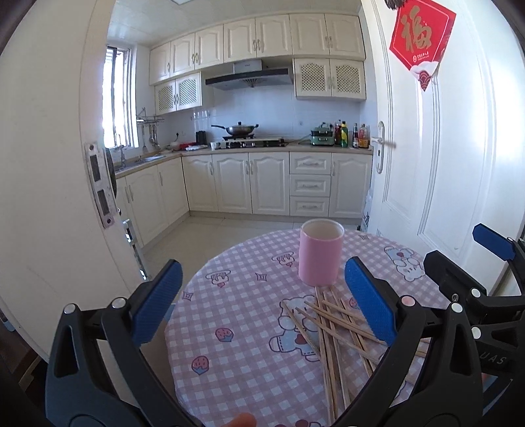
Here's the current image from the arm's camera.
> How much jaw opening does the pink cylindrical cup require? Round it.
0.08 m
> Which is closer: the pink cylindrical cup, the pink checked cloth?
The pink checked cloth, by the look of it.
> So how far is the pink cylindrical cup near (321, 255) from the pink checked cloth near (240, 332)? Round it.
~0.18 m
